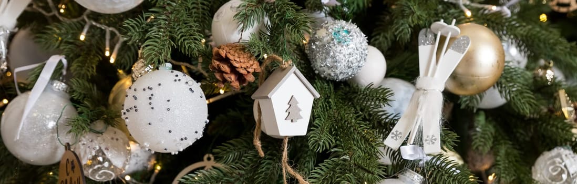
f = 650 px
The camera sees the white wooden birdhouse ornament at 284,103 at a depth of 22.9 inches.
The camera sees the point at 337,129 at a depth of 25.1 inches.
The camera sees the silver glitter ball ornament at 337,50 at a depth of 25.0 inches.
The camera sees the gold ball ornament at 477,61 at a depth of 27.3 inches.
The camera sees the frosted glass ball ornament at 165,111 at a depth of 22.9 inches.
The camera sees the point at 264,9 at a depth of 24.5 inches.
